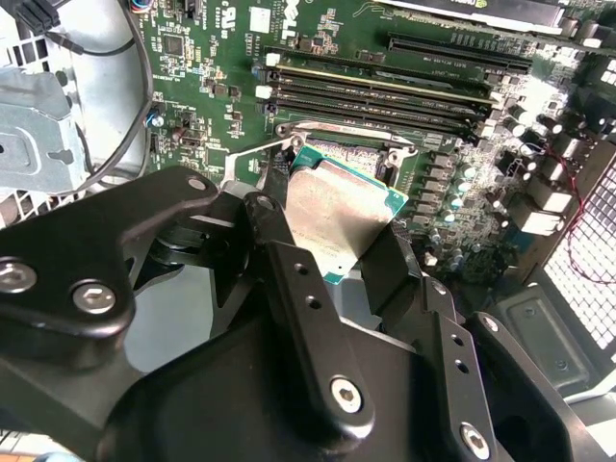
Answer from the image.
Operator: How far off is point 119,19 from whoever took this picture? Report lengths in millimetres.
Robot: About 238 mm
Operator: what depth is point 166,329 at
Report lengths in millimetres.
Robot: About 262 mm
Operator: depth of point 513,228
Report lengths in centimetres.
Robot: About 31.0 cm
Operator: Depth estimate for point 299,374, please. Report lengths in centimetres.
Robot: About 6.4 cm
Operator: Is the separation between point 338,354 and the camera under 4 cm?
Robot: No
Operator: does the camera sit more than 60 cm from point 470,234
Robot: No
